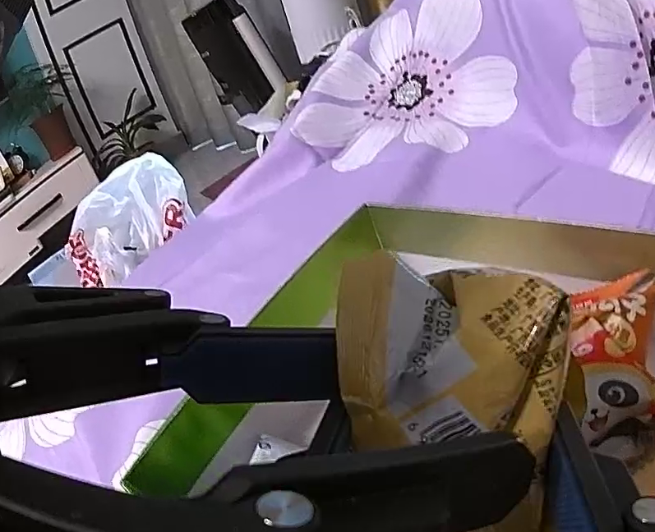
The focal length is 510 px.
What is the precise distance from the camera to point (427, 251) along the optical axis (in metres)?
0.279

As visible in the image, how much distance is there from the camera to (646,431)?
0.151m

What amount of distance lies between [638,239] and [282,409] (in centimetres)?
19.3

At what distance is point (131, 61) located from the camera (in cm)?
215.7

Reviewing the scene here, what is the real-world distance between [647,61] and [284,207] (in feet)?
1.114

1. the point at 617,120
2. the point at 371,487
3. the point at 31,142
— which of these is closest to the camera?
the point at 371,487

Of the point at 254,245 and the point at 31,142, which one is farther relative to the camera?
the point at 31,142

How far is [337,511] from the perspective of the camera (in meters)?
0.061

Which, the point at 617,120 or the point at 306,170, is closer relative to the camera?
the point at 617,120

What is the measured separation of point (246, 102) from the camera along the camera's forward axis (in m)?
1.324

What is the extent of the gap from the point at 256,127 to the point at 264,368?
589mm

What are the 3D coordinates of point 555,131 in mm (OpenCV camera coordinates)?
(206, -128, 422)

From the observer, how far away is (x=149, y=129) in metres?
2.271

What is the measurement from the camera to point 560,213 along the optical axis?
32.6cm

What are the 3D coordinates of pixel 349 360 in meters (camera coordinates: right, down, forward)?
(0.005, 0.021, 0.111)

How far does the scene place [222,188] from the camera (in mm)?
1696

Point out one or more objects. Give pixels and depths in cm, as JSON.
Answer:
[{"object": "gold snack packet", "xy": [452, 362], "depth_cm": 9.1}]

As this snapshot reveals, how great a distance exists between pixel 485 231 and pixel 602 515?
0.192 m
